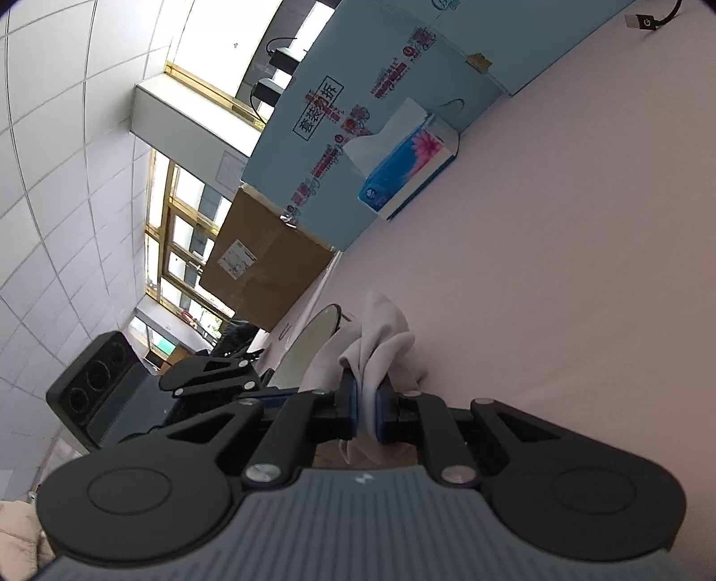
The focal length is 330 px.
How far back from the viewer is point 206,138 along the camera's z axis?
2.067m

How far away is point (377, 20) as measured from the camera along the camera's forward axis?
367 mm

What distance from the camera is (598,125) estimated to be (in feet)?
0.508

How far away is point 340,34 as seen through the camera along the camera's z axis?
400mm

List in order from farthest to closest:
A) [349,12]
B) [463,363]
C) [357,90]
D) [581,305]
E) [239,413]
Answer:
[357,90]
[349,12]
[463,363]
[581,305]
[239,413]

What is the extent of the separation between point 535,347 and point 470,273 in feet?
0.301

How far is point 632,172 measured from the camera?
4.42 inches

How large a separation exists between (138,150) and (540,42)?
3387mm

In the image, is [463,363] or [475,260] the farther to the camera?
[475,260]

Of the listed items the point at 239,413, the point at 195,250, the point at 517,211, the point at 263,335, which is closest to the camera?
the point at 239,413

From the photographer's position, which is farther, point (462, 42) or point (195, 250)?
point (195, 250)

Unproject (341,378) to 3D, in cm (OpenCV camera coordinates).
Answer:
(-0.7, 3.1, 12.3)

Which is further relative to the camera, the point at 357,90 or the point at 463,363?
the point at 357,90

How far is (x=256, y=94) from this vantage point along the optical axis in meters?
0.596

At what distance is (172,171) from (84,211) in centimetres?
111.5

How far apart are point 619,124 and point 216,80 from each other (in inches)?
136.27

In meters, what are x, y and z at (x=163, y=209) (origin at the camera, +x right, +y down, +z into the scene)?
(-2.383, -1.040, 3.409)

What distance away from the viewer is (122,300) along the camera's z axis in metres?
4.040

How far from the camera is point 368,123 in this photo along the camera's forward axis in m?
0.503

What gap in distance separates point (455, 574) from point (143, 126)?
308.1cm

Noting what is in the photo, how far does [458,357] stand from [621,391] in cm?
9.5

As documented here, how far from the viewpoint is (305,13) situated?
219.5cm

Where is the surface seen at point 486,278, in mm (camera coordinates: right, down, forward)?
(74, -10, 185)
